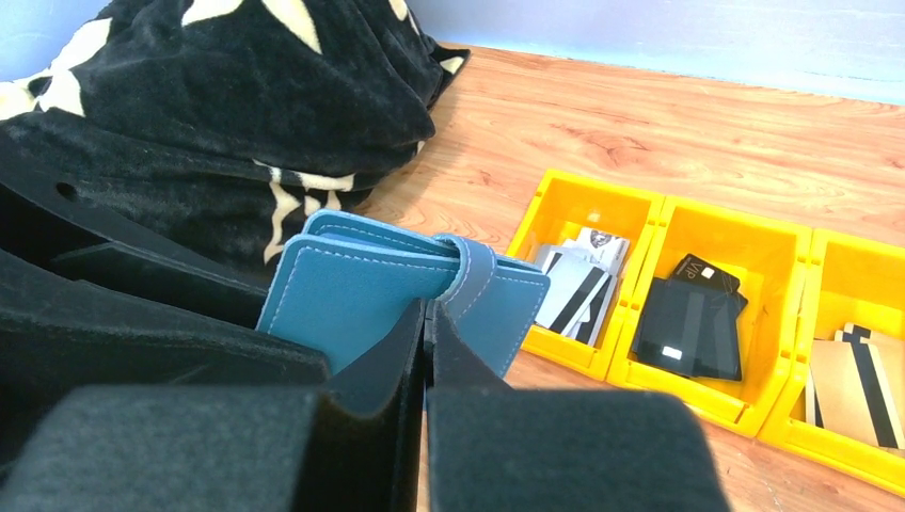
Align with the card holder located at <360, 266>: left or right? Answer: Left
